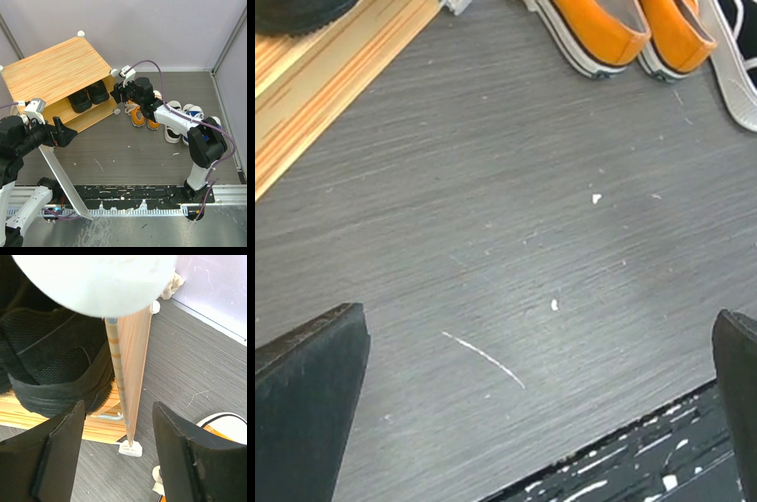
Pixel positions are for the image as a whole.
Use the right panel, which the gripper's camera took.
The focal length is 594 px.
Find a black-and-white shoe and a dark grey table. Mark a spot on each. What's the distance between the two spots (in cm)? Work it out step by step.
Black-and-white shoe: at (751, 20), depth ~ 58.5 cm
Dark grey table: at (519, 231), depth ~ 49.5 cm
Difference across the image ~ 31.1 cm
Depth difference = 58.5 - 49.5 = 9.0 cm
Straight-line distance = sqrt(difference across the image**2 + depth difference**2) = sqrt(31.1**2 + 9.0**2) = 32.4 cm
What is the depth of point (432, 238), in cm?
46.4
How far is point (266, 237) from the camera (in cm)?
41.6
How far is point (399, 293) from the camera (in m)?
0.445
